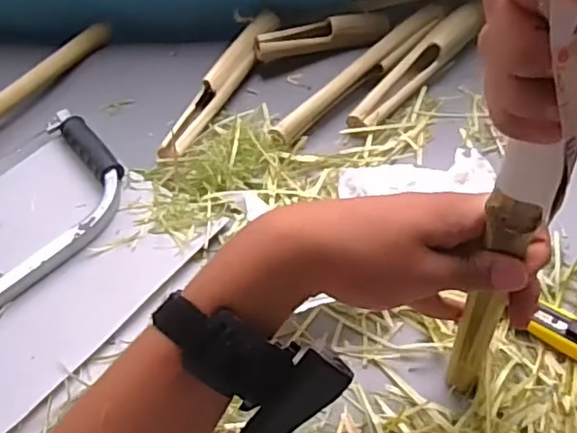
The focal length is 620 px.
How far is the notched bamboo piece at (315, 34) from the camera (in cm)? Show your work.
Edge pixels: (256, 47), (390, 24)
Physical size ≈ 15.2 cm
Apparent size = √((390 - 256)² + (47 - 24)²) = 136 px
Distance = focal length · physical size / apparent size = 620 · 15.2 / 136 = 69.3 cm
